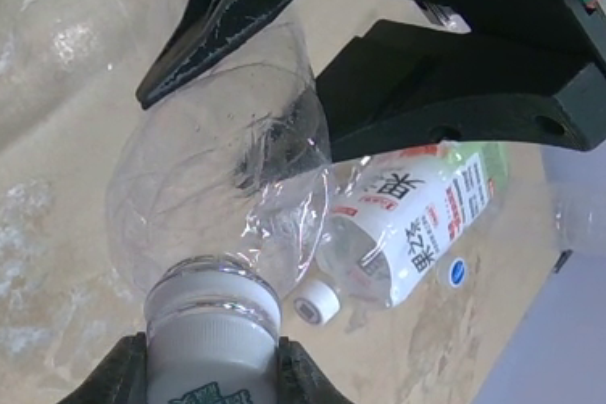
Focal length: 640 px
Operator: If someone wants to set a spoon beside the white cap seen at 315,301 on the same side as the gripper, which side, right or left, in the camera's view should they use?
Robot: left
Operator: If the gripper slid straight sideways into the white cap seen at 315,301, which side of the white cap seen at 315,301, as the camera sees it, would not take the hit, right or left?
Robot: right
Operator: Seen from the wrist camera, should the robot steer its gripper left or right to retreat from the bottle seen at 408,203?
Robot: left
